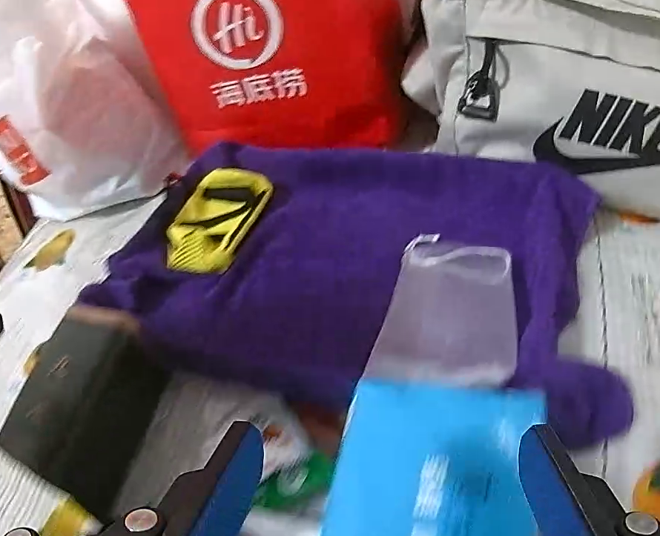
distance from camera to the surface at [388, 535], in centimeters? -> 15.2 centimeters.
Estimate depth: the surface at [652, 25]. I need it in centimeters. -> 23.6 centimeters.
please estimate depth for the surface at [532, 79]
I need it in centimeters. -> 28.9 centimeters.
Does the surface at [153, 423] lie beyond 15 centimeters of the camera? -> Yes.
